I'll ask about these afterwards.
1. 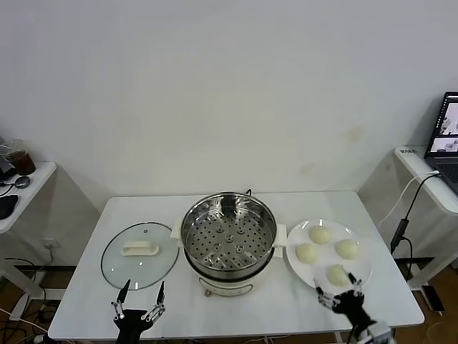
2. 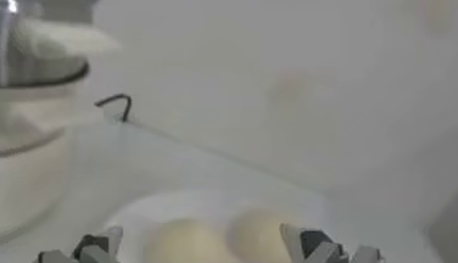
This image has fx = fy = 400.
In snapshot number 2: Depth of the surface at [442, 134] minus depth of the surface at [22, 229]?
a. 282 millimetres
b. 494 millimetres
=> a.
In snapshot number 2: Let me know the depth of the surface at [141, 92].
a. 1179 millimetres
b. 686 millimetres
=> b.
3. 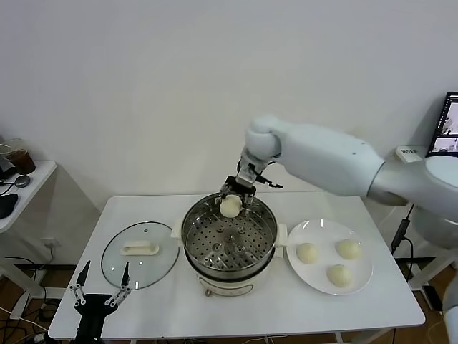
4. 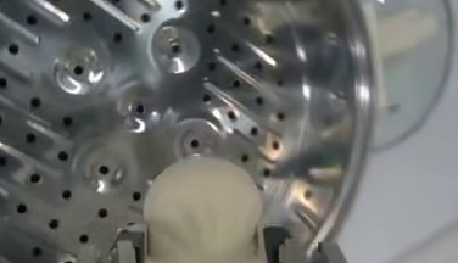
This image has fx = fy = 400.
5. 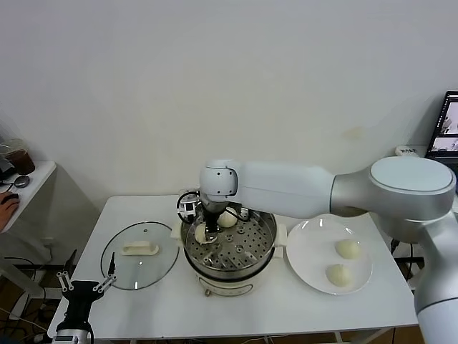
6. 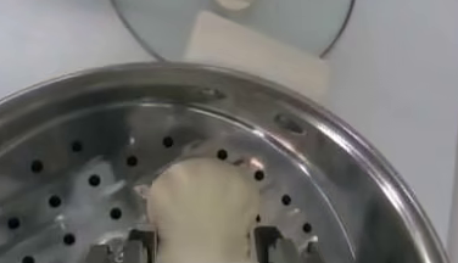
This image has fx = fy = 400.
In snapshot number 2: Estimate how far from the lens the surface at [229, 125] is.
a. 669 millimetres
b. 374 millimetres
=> a.
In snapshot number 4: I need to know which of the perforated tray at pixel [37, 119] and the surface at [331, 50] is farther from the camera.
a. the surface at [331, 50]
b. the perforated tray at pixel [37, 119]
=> a.
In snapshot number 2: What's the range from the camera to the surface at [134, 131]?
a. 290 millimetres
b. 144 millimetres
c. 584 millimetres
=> c.
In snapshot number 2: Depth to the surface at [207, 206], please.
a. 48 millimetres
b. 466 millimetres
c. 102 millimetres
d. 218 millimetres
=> b.
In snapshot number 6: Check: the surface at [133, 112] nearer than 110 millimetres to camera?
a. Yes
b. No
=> b.
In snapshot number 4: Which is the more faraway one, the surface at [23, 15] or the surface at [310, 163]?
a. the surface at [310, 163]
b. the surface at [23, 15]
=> a.
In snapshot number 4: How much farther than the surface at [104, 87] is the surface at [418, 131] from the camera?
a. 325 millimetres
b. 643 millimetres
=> a.
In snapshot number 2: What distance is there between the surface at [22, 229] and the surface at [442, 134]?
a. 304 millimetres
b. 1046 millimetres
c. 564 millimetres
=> c.
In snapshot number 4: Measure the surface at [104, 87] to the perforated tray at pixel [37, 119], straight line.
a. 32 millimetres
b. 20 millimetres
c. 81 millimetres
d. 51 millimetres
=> d.
